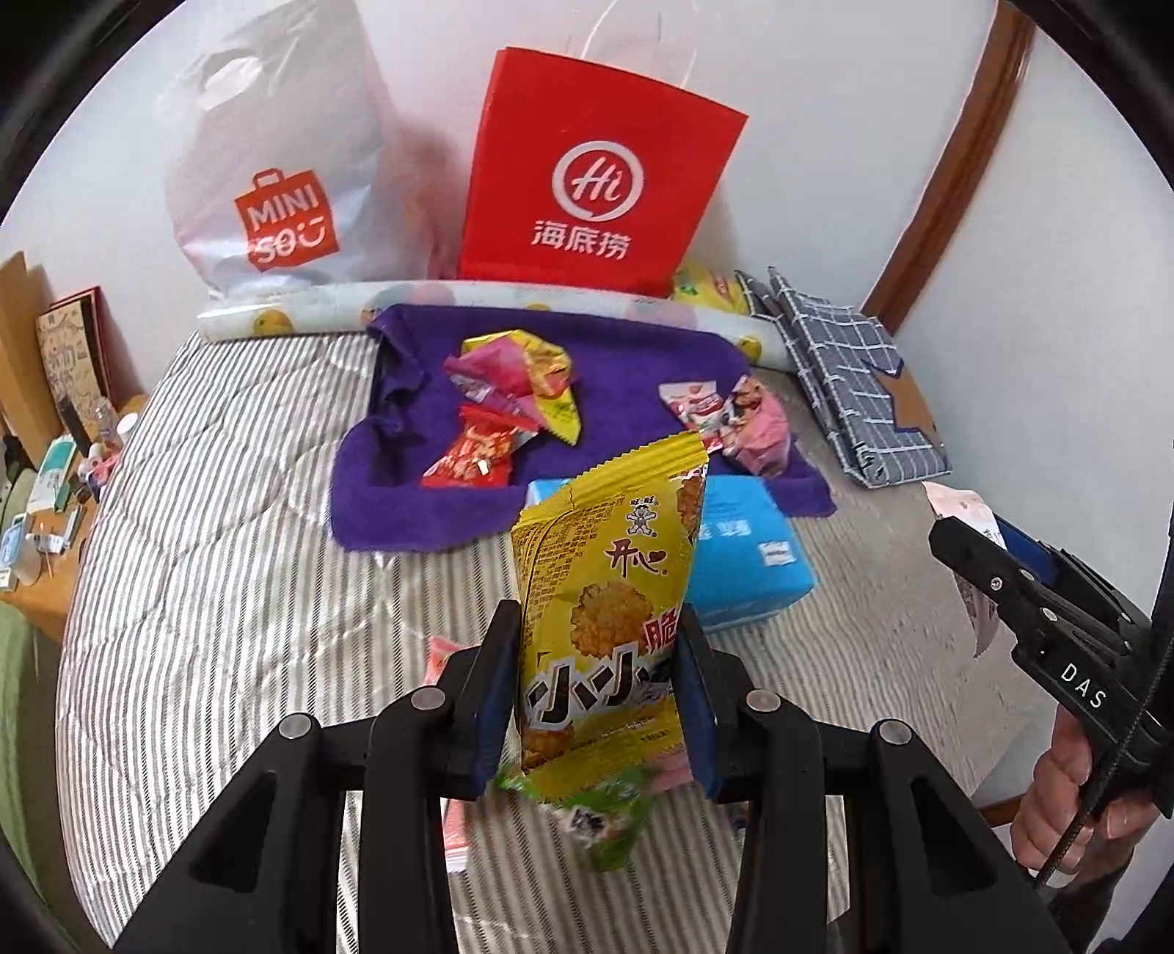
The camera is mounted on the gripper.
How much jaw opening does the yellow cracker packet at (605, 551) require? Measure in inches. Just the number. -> 1.4
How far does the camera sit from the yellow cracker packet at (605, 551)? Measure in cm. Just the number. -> 9.7
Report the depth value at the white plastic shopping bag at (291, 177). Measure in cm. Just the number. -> 22.6
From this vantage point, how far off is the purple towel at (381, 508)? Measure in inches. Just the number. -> 8.8
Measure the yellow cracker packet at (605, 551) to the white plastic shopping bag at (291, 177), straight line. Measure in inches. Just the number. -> 15.2
